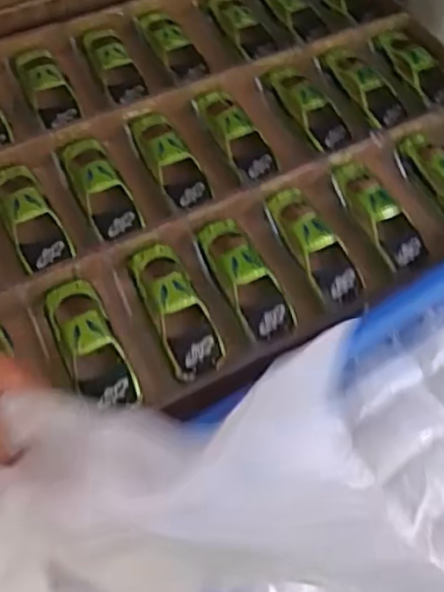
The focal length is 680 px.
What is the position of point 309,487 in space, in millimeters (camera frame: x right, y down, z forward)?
(61, 133, 521)

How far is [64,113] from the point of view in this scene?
694 millimetres

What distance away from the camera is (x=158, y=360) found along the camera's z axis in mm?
609

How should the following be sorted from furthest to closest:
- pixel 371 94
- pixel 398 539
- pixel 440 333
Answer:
pixel 371 94 > pixel 440 333 > pixel 398 539

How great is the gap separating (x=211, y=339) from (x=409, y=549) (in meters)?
0.216

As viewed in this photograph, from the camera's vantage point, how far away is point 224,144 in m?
0.705

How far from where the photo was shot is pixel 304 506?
51.5cm

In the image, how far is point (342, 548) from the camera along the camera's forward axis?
1.670ft

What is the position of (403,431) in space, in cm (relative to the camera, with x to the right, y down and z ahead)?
(14.0, 10.1, 56.3)

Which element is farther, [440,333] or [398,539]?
[440,333]

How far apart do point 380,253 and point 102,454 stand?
39.9 centimetres

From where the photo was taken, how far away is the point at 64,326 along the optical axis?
58.3 centimetres

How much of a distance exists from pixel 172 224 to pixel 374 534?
300 mm

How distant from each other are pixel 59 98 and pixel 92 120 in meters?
0.060

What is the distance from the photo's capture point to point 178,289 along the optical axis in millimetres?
613

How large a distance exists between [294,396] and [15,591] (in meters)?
0.196

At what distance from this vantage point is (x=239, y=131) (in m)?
0.701

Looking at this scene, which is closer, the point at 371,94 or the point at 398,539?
the point at 398,539

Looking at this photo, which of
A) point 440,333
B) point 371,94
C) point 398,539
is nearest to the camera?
point 398,539

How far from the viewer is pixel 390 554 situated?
1.697 ft

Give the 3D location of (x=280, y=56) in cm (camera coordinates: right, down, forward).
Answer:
(6.9, -27.8, 75.5)

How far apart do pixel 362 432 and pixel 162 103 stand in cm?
37.8
